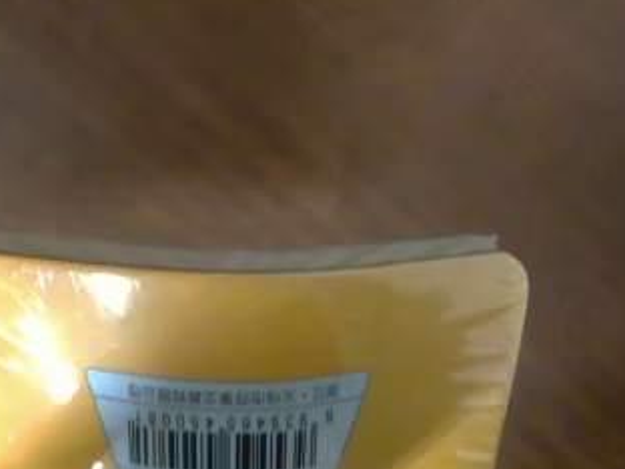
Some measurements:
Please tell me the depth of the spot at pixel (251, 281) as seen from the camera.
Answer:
Approximately 3.1 inches.
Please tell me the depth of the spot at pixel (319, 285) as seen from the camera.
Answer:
Approximately 3.1 inches.
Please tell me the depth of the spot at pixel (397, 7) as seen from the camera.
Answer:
Approximately 6.1 inches.
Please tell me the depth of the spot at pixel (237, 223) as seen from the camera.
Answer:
Approximately 6.2 inches.
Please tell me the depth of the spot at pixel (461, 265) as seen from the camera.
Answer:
Approximately 3.3 inches.
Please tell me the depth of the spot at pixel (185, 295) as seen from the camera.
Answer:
Approximately 3.1 inches.
